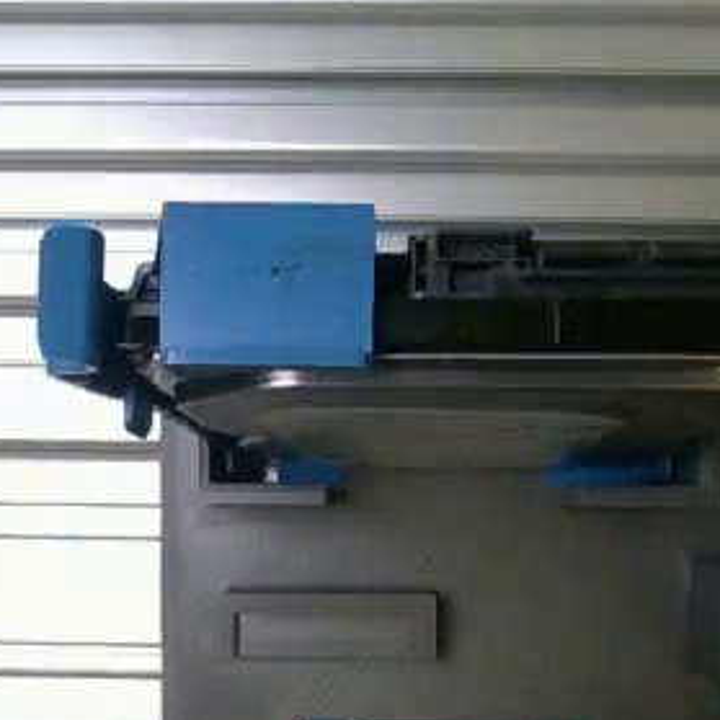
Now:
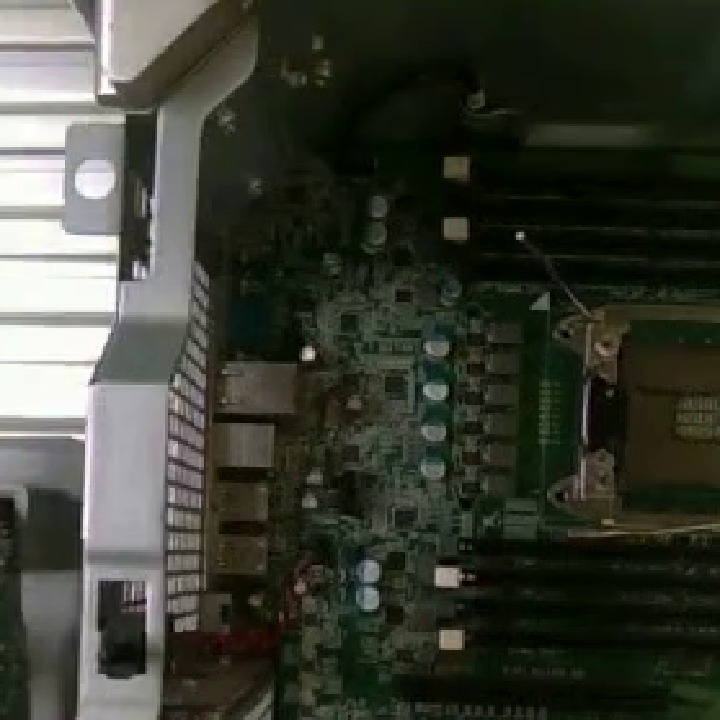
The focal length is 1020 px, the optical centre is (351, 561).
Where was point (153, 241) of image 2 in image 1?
out of view
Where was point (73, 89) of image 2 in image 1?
out of view
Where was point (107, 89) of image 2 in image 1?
out of view
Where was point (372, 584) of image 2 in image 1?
out of view
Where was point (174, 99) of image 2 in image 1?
out of view
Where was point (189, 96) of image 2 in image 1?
out of view
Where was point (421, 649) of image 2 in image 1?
out of view
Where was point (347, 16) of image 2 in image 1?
out of view
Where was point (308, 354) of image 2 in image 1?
out of view
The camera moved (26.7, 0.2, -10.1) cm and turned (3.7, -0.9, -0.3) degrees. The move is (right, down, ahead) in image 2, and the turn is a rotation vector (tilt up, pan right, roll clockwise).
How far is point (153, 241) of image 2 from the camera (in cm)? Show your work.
Same point in image 1: out of view, so can't triangulate
Estimated depth: about 22.1 cm
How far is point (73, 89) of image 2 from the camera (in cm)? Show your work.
Same point in image 1: out of view, so can't triangulate
Estimated depth: about 37.8 cm
